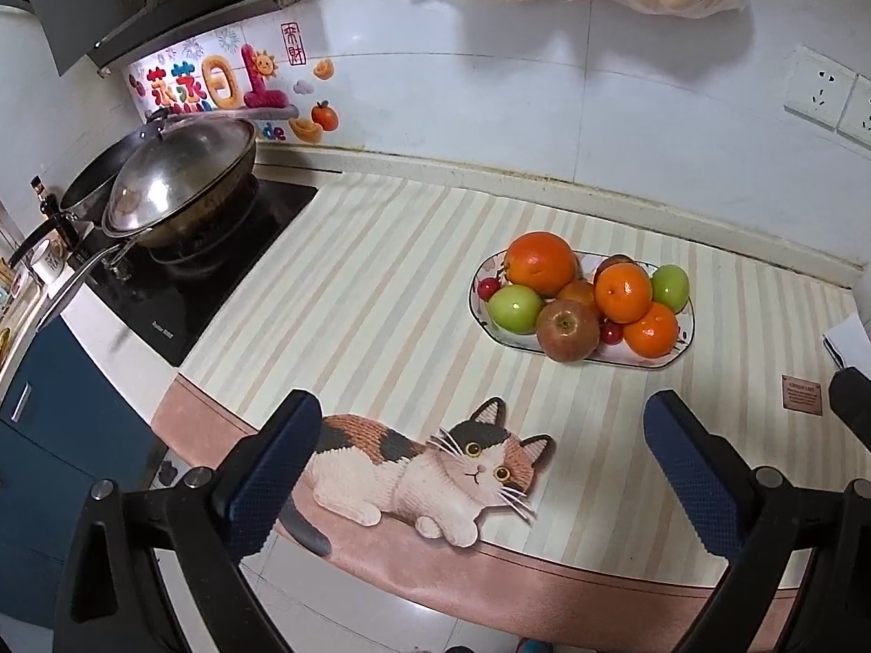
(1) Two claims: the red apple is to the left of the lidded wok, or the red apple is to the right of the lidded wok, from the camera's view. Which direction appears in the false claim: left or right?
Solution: left
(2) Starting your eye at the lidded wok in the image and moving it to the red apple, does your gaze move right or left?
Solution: right
